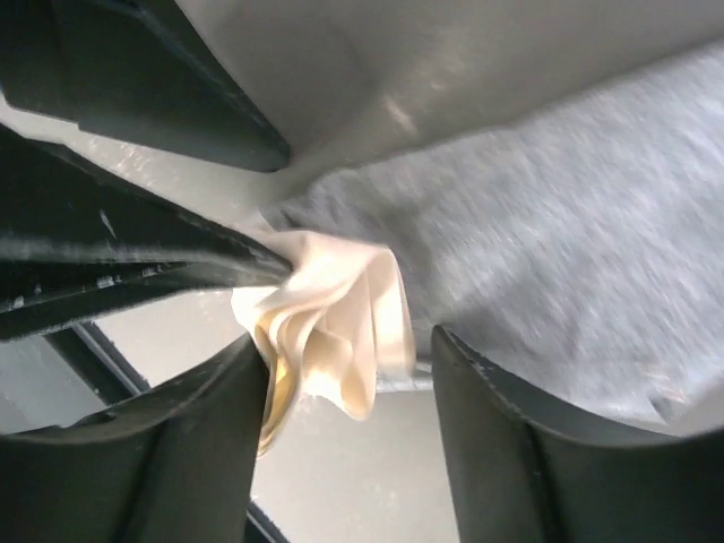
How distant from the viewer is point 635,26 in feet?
0.352

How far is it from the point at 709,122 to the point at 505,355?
0.083 meters

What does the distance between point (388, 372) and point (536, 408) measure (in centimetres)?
7.6

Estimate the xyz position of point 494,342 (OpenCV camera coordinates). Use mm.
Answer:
(43, 22, 144)

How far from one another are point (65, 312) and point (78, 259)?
4.9cm

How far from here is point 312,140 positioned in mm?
146

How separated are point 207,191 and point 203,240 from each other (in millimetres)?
75

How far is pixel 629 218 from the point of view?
0.381ft

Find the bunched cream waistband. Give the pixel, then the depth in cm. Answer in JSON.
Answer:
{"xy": [339, 328], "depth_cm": 13.5}

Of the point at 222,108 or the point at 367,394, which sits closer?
the point at 222,108

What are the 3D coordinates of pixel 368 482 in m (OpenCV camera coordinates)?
(0.003, 0.096, 0.204)

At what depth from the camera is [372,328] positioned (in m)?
0.142

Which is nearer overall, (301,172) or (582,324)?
(582,324)

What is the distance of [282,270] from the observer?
0.129 meters

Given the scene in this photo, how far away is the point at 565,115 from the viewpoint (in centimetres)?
11.9

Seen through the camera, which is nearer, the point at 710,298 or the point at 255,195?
the point at 710,298

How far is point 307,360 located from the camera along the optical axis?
13.6 centimetres

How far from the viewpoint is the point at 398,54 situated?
4.99 inches
